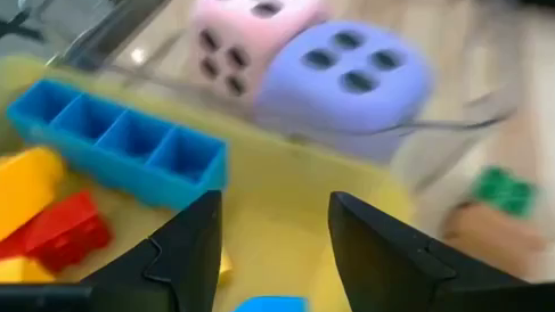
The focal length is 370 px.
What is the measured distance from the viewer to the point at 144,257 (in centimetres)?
6.4

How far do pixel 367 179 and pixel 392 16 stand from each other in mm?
266

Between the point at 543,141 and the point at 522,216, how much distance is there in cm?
10.5

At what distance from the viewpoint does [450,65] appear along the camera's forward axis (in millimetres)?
350

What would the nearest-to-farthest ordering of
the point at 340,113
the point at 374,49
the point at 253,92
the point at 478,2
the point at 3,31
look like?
the point at 340,113
the point at 374,49
the point at 253,92
the point at 478,2
the point at 3,31

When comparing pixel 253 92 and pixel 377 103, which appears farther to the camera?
pixel 253 92

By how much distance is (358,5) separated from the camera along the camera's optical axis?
1.306 ft

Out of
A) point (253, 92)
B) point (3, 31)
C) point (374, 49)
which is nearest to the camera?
point (374, 49)

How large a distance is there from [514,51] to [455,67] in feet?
0.229

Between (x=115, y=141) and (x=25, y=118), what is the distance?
0.172 ft

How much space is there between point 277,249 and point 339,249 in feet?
0.442

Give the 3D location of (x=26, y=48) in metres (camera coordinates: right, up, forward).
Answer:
(-1.146, 0.492, 1.572)

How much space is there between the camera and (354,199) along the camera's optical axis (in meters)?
0.101

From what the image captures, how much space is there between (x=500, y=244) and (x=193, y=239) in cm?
20.5

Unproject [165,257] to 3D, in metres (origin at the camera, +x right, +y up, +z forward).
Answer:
(-0.020, -0.018, 0.065)

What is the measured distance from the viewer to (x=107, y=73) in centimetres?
31.1

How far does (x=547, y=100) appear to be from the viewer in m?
0.329

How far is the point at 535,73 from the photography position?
0.350 metres

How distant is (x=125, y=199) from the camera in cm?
23.6

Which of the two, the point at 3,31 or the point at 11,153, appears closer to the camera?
the point at 11,153

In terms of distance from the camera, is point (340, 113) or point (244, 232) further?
point (244, 232)

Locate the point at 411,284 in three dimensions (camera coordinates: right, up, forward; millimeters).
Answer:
(23, -22, 66)

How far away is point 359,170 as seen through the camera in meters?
0.188
